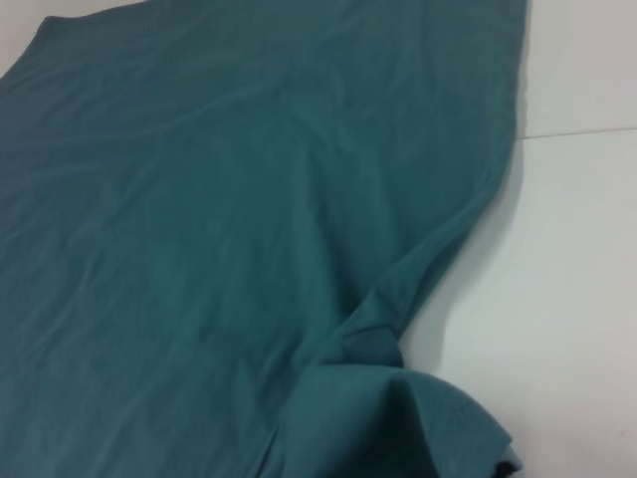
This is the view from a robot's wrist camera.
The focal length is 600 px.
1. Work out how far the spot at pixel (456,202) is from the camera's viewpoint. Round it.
32 cm
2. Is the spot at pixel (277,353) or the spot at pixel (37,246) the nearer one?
The spot at pixel (277,353)
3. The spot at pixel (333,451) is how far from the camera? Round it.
24 cm
